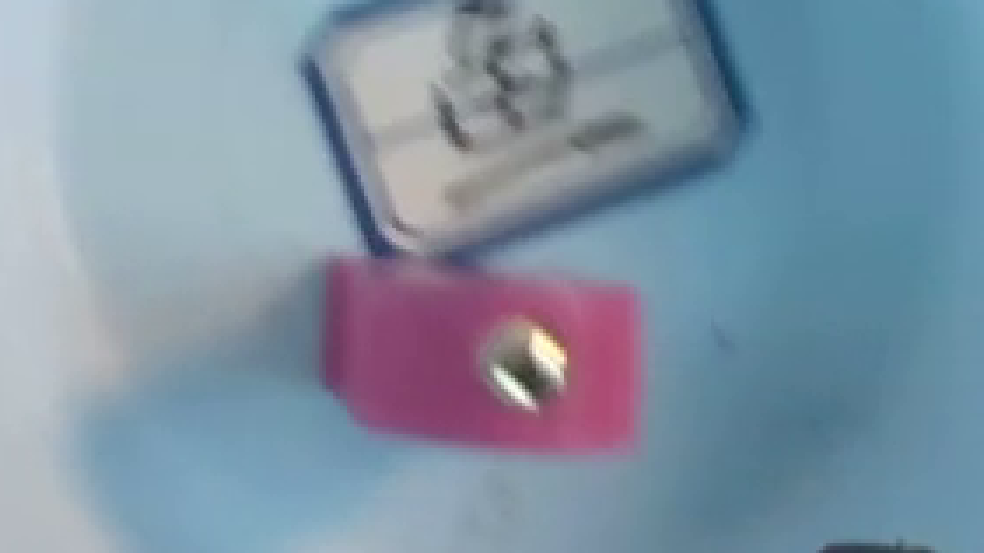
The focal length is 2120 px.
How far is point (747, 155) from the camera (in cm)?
19.5
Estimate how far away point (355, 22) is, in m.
0.191
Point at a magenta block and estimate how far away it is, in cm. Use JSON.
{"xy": [411, 330], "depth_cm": 15.8}
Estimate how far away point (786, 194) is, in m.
0.195
